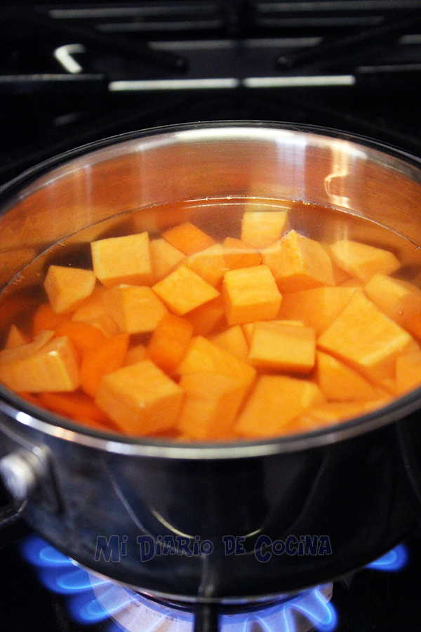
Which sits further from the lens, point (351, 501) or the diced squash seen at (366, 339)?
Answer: The diced squash seen at (366, 339)
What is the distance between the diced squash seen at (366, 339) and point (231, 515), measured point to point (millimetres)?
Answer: About 107 mm
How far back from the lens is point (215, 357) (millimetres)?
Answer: About 388 mm
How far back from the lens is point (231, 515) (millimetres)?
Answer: About 320 mm
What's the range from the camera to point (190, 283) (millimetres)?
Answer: About 432 mm
